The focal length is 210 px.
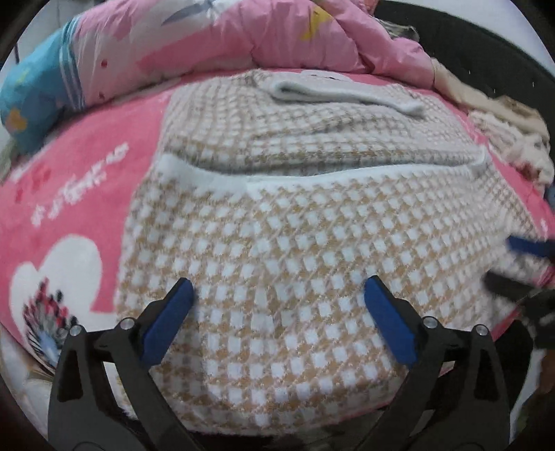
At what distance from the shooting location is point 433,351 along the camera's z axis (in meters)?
0.049

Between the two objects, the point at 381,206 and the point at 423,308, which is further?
the point at 381,206

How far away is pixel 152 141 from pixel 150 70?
0.972ft

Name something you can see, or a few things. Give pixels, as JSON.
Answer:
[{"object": "pink bedsheet", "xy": [80, 194]}, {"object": "pink quilt", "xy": [225, 37]}]

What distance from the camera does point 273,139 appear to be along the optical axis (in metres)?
0.170

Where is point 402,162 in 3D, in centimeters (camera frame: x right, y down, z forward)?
(10.7, -5.3, 15.8)

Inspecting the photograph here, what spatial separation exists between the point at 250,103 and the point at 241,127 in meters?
0.049

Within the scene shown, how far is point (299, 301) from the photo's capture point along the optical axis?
11.1 cm

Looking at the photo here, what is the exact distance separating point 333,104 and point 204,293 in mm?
212

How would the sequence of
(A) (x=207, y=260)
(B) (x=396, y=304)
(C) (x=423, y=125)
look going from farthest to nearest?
(C) (x=423, y=125) → (A) (x=207, y=260) → (B) (x=396, y=304)

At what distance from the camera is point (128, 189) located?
0.174 metres

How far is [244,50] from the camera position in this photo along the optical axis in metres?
0.347

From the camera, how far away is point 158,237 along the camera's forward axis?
12.6 cm

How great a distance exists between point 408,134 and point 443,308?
0.175m

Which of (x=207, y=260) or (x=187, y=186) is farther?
(x=187, y=186)

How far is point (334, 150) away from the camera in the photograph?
6.36 inches

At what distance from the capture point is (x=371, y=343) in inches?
3.74

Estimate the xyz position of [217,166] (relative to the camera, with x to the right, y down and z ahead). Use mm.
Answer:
(-48, -44, 156)
